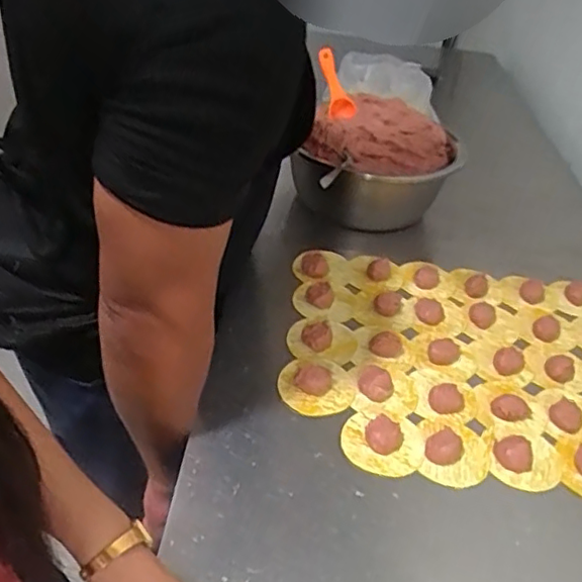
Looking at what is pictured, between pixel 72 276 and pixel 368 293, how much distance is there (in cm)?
37.8

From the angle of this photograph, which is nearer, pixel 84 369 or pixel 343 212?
pixel 84 369

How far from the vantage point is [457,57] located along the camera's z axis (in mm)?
1774

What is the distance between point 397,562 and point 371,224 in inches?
21.76

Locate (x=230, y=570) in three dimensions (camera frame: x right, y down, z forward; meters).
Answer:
(-0.050, 0.233, 0.510)

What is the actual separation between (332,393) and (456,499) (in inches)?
6.60

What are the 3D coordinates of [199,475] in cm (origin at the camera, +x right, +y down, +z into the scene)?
(-8.7, 17.5, 58.1)

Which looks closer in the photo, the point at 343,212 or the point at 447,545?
the point at 447,545

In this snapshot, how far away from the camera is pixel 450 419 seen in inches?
26.22

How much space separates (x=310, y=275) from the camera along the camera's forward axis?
83.1 centimetres

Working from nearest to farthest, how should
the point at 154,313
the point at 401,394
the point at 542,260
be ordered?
the point at 154,313, the point at 401,394, the point at 542,260

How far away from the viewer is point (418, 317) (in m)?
0.792

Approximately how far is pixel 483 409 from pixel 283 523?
0.880 feet

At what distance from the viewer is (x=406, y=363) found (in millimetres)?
732

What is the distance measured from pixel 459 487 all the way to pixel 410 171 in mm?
467

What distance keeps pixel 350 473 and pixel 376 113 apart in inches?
22.46

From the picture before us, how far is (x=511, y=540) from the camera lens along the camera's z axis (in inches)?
21.72

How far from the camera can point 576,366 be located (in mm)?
746

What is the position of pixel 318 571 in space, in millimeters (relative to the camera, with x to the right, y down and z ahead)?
(23, 236, 516)

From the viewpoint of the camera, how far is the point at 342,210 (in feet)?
3.184

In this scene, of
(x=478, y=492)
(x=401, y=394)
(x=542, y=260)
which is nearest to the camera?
(x=478, y=492)

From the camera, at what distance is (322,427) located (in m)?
0.641

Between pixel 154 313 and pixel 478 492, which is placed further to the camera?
pixel 478 492
